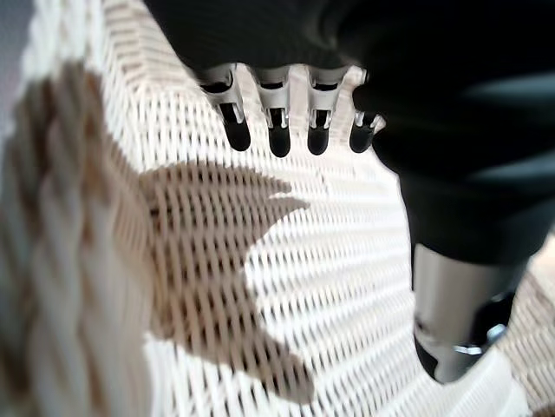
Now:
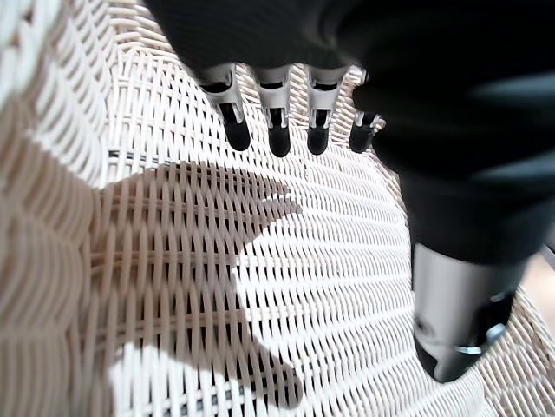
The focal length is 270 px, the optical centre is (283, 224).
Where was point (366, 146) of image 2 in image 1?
on the gripper
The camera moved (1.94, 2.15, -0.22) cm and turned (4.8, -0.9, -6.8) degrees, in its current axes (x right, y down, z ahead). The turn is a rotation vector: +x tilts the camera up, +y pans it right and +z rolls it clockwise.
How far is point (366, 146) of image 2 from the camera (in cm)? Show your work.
Same point in image 1: it moves with the camera, so can't triangulate
Depth ≈ 16.2 cm
